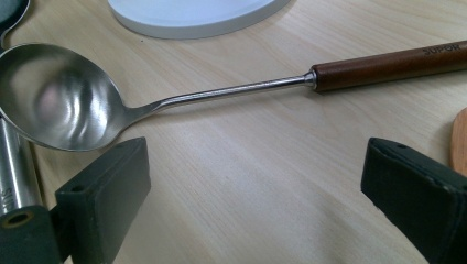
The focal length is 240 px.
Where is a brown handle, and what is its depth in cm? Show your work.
Position in the image: (438, 58)
Edges: (389, 53), (393, 79)
Span in the image = sqrt((393 - 389)**2 + (79 - 53)**2) = 26 px
Physical span ~ 1.7 cm
Depth = focal length * physical span / span in the image = 240 * 1.7 / 26 = 15.7 cm
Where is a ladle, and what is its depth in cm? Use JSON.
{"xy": [62, 106], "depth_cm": 14.1}
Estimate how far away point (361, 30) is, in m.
0.186
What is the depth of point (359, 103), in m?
0.152
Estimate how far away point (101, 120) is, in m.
0.154
